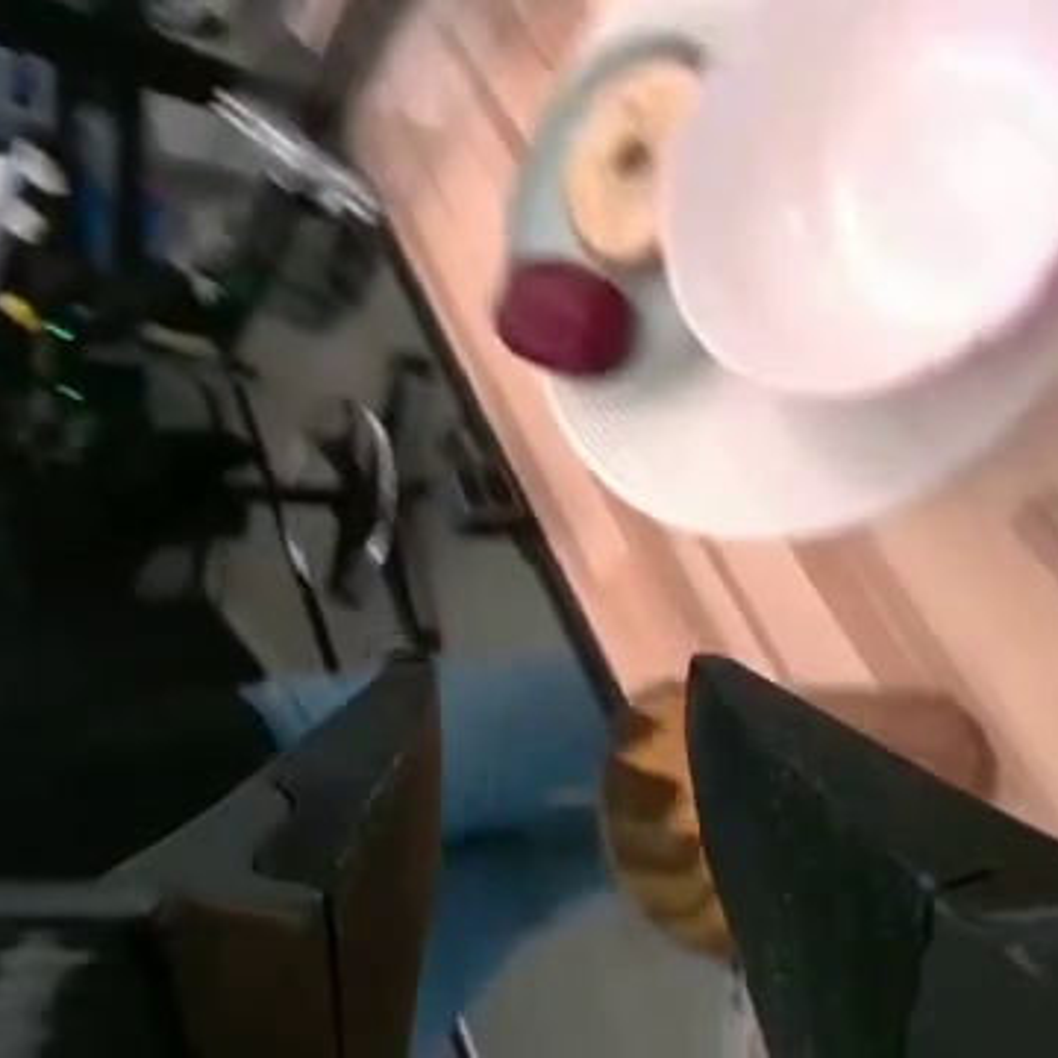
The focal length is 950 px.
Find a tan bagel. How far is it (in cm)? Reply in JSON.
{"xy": [636, 107], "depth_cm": 53.5}
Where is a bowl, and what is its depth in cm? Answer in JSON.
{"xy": [897, 142], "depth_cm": 41.5}
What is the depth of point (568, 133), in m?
0.59
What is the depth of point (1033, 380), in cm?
38.4
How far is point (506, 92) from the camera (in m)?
0.68
